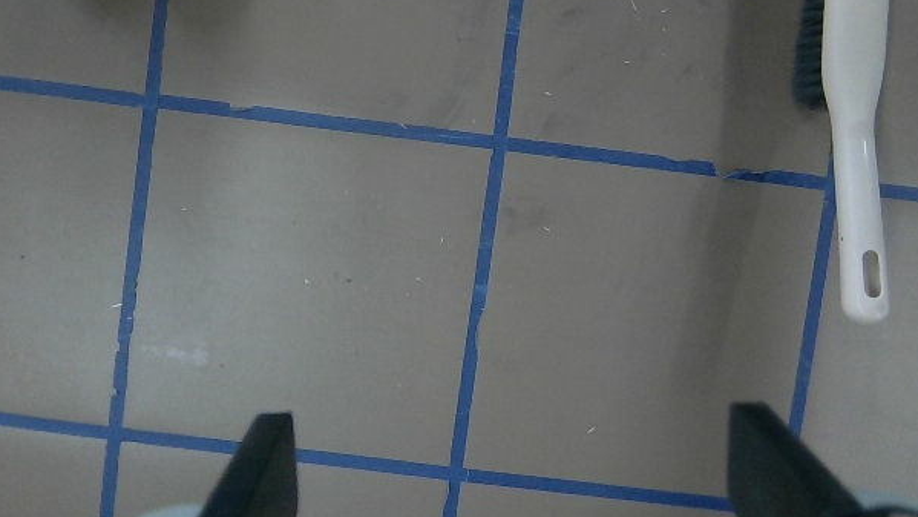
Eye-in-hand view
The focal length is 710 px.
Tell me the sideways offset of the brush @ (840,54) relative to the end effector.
Right by 22.6 centimetres
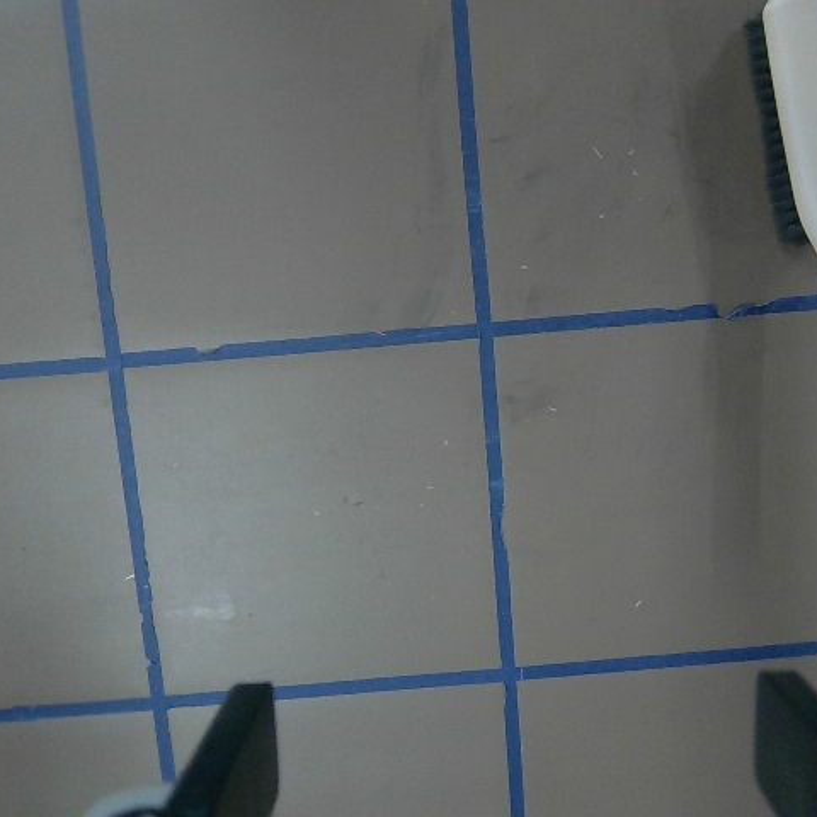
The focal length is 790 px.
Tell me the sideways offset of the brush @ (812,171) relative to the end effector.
Right by 19.4 centimetres
